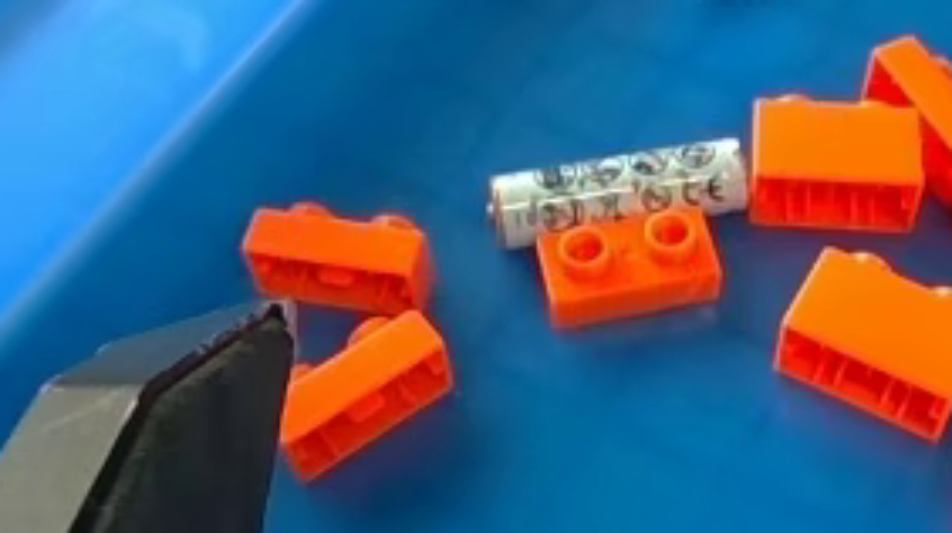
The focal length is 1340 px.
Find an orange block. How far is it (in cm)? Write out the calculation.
Pixel: (882, 342)
Opposite edges: (852, 402), (907, 279)
Size in pixels = √((907 - 852)² + (402 - 279)²) = 135 px
Physical size ≈ 2.2 cm
Distance = focal length × physical size / size in pixels = 1340 × 2.2 / 135 = 21.8 cm
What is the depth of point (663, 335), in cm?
22.6
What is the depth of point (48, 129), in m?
0.22
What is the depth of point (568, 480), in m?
0.21
